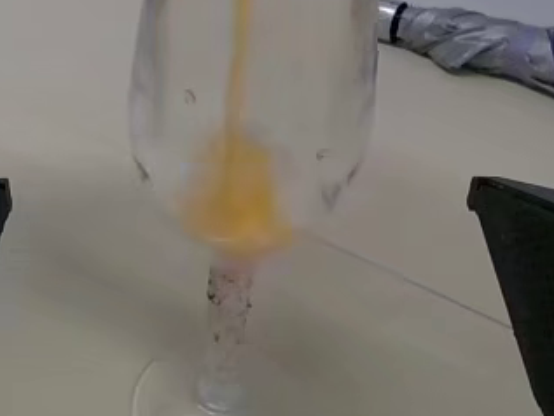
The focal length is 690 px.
<question>In this picture, how far from the camera is the surface at (184, 380)?</question>
<answer>0.28 m.</answer>
<question>The surface at (346, 306) — depth?</question>
<answer>0.33 m.</answer>
<question>Camera-to-surface at (224, 77) range?</question>
<answer>0.17 m.</answer>
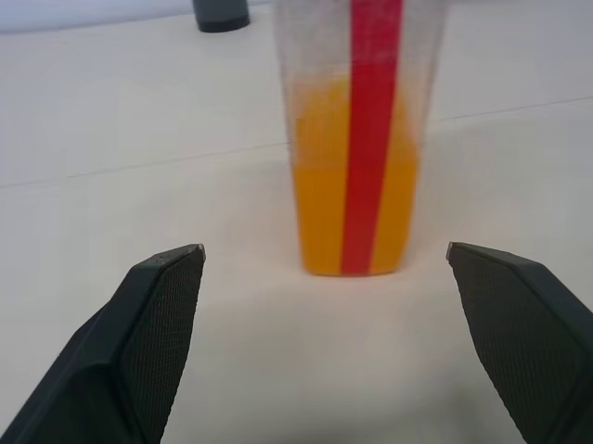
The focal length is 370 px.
<question>In this picture, how far from the camera is the surface at (398, 272)?</question>
<answer>0.14 m.</answer>
<question>The bottle at pixel (357, 139) — depth?</question>
<answer>0.11 m.</answer>
<question>Camera-to-surface at (374, 291) range?</question>
<answer>0.14 m.</answer>
